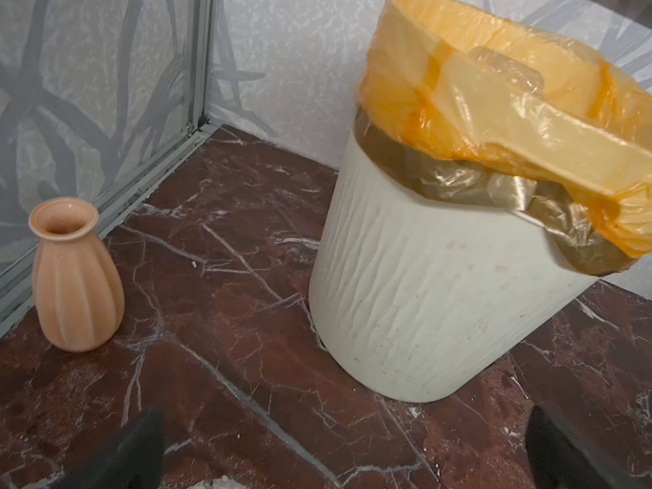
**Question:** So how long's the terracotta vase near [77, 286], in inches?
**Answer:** It comes to about 4.8 inches.

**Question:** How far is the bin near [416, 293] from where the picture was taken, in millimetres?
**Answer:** About 275 millimetres from the camera.

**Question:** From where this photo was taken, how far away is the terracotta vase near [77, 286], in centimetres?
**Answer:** Roughly 26.3 centimetres from the viewpoint.

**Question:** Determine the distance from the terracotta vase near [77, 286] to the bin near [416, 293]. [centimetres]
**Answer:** ~24.8 centimetres

